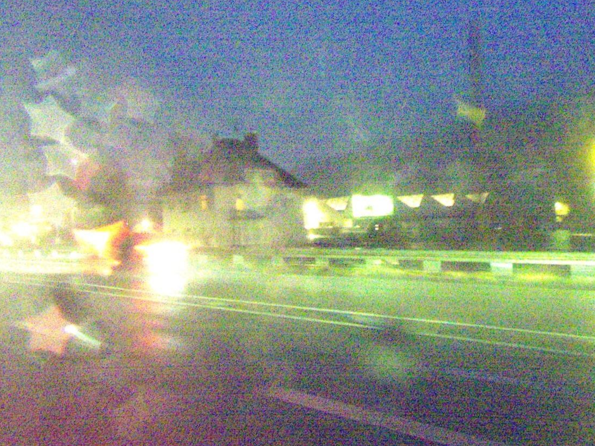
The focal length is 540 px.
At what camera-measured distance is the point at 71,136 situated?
300 cm

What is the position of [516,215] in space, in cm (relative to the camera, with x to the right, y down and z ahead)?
(1829, -59, 4489)

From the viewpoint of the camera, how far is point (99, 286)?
48.9ft

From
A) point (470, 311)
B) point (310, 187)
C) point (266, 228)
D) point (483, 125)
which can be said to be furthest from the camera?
point (310, 187)

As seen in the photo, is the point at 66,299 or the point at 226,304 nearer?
the point at 226,304

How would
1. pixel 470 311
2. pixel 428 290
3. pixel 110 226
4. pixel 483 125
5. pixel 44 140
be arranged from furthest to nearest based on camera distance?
pixel 110 226
pixel 44 140
pixel 483 125
pixel 428 290
pixel 470 311

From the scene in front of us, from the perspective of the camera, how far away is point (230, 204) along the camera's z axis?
197 feet

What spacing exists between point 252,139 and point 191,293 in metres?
57.4

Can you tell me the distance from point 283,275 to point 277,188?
46.6m

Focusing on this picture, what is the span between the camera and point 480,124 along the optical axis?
75.2 ft

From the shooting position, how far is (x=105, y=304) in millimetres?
11270

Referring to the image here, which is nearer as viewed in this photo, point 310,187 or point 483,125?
point 483,125

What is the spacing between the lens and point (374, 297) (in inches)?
446

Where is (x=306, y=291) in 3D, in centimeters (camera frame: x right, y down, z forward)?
(22, 158, 1287)

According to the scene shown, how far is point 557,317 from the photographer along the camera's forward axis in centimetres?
846

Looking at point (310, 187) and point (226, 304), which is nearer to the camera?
point (226, 304)

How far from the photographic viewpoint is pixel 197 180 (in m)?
62.7

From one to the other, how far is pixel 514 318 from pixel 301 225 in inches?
2305

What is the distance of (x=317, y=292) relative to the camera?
12562mm

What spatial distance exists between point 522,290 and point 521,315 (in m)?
3.72

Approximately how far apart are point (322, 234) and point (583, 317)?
2730 inches

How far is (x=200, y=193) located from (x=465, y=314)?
176 ft

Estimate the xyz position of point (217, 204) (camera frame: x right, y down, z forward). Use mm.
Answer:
(-8716, -2031, 58876)
